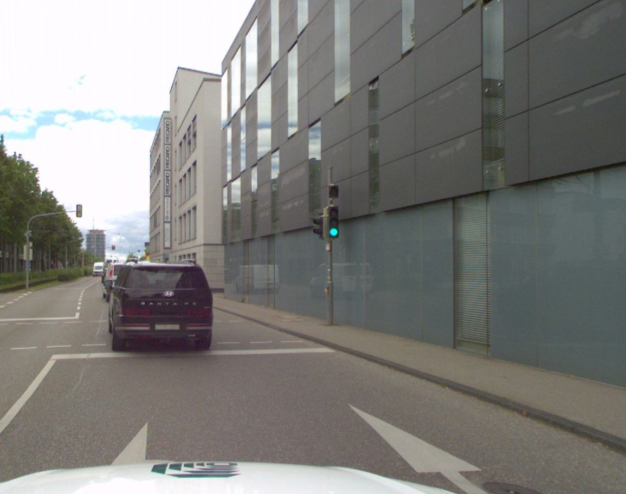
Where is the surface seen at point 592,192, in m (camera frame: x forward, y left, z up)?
(8.21, -3.57, 0.71)

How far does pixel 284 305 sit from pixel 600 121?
1360cm

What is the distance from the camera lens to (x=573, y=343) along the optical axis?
27.6 feet

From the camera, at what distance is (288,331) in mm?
13433

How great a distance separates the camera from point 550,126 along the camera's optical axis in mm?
8635

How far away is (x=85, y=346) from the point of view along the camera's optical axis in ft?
31.8

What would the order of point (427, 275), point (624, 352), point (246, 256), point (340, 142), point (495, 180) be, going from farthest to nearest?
1. point (246, 256)
2. point (340, 142)
3. point (427, 275)
4. point (495, 180)
5. point (624, 352)

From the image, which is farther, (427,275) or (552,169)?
(427,275)

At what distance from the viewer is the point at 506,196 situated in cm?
959

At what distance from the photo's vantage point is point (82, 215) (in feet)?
124

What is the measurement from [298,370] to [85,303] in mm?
18258

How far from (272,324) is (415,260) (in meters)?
4.83

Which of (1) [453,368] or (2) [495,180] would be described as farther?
(2) [495,180]

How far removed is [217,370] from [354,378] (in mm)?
2039

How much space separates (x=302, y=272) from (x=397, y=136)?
22.6 feet

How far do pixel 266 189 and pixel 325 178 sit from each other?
6053mm

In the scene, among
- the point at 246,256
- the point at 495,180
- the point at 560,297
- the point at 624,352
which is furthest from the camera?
the point at 246,256

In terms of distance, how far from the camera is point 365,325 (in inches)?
551

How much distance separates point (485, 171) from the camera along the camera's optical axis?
9940 mm

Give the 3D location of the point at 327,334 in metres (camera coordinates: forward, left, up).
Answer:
(12.67, -0.19, -2.03)

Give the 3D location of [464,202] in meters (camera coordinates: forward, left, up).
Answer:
(10.71, -2.60, 0.79)

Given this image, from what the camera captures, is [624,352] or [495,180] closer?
[624,352]

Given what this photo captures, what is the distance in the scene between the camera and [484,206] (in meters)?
10.1
